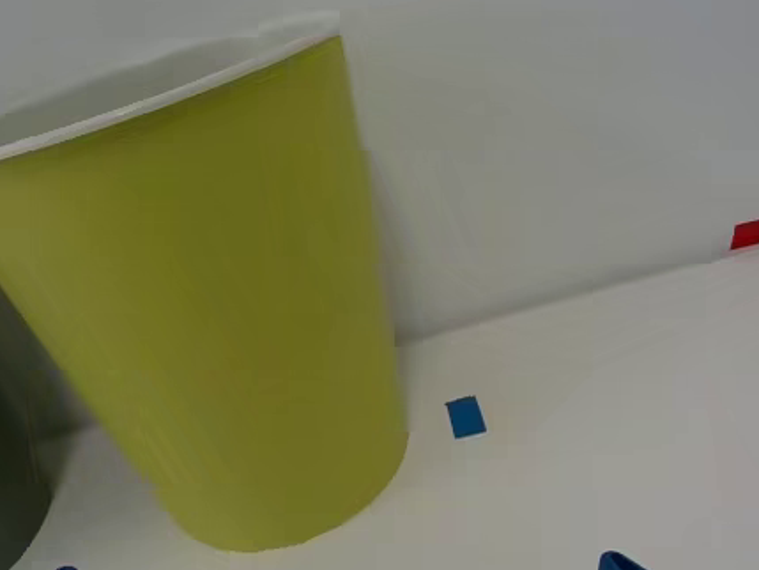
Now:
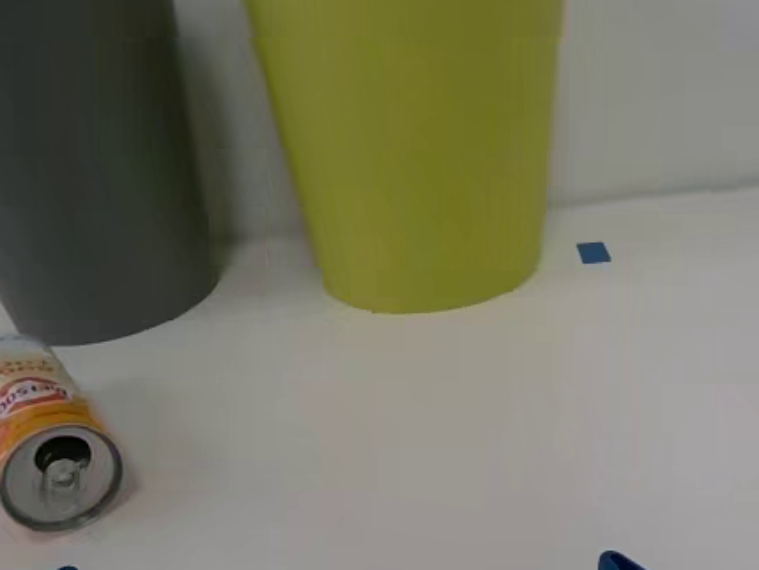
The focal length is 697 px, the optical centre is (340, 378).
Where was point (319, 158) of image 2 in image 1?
[109, 411]
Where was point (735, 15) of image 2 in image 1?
[575, 116]
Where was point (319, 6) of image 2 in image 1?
[47, 271]
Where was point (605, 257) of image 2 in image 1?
[480, 425]
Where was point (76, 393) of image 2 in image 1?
out of view
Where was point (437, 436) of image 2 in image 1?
out of view
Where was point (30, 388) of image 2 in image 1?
out of view
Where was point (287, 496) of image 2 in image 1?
out of view
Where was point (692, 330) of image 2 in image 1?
[581, 558]
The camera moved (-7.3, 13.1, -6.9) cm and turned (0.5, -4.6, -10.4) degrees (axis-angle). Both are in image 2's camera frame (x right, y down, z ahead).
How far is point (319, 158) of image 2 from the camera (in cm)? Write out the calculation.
Same point in image 1: (109, 411)
Lens distortion: small
Without the rotation = (109, 411) rotated by (-0.5, 4.6, 10.4) degrees = (167, 380)
Disparity in y = 380 - 158 = 222 px
Pixels from centre = 380 - 378 = 2 px
Depth = (focal length * move down - pixels from centre * move ahead) / disparity = (697 * 13.1 - 2 * (-6.9)) / 222 = (9130.7 - (-13.8)) / 222 = 9144.5 / 222 = 41.2 cm
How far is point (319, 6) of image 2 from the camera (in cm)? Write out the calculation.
Same point in image 1: (47, 271)
Lens distortion: small
Without the rotation = (47, 271) rotated by (-0.5, 4.6, 10.4) degrees = (133, 236)
Disparity in y = 236 - 6 = 230 px
Pixels from centre = 236 - 378 = -142 px
Depth = (focal length * move down - pixels from centre * move ahead) / disparity = (697 * 13.1 - (-142) * (-6.9)) / 230 = (9130.7 - 979.8) / 230 = 8150.9 / 230 = 35.4 cm
